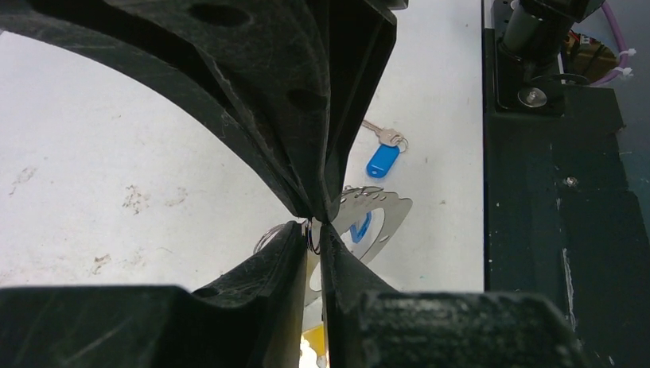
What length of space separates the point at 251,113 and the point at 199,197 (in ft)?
0.970

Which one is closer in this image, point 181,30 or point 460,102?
point 181,30

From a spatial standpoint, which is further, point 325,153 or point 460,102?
point 460,102

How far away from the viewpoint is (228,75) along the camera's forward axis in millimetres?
70

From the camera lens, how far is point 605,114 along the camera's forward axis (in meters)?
0.370

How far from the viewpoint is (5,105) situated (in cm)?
44.3

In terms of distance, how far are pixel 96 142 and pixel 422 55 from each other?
0.410 m

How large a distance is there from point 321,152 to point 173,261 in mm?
277

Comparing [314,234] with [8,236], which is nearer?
[314,234]

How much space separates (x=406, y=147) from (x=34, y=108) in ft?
1.537

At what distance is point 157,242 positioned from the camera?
0.330 meters

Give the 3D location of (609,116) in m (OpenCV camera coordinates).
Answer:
(0.306, -0.073, 0.369)

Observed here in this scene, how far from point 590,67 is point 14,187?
67.8 cm

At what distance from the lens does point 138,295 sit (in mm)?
34

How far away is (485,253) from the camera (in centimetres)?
30.6

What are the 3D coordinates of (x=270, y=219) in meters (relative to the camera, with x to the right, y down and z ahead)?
(-0.053, 0.035, 0.335)

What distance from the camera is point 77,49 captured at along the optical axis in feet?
0.214

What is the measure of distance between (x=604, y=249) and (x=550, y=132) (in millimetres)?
129

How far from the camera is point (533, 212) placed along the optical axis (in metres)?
0.320

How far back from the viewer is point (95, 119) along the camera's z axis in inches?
16.51

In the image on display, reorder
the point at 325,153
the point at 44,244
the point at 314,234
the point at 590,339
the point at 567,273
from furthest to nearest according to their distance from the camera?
the point at 44,244 > the point at 567,273 > the point at 590,339 > the point at 314,234 > the point at 325,153

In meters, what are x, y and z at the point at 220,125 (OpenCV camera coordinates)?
(-0.029, -0.016, 0.096)

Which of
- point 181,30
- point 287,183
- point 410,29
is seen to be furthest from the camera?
point 410,29
